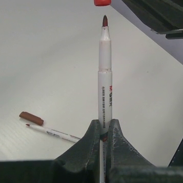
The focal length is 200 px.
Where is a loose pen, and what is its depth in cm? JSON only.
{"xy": [53, 133], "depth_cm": 35.6}
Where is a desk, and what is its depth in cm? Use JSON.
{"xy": [12, 42], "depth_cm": 44.1}
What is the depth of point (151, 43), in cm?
63.7
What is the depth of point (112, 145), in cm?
9.6
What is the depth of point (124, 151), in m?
0.089
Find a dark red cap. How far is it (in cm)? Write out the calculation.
Pixel: (32, 118)
Edges: (20, 113), (43, 123)
Span in the image = √((43 - 20)² + (123 - 113)²) = 25 px
True span ≈ 4.3 cm
Depth = focal length · true span / span in the image = 200 · 4.3 / 25 = 34.4 cm
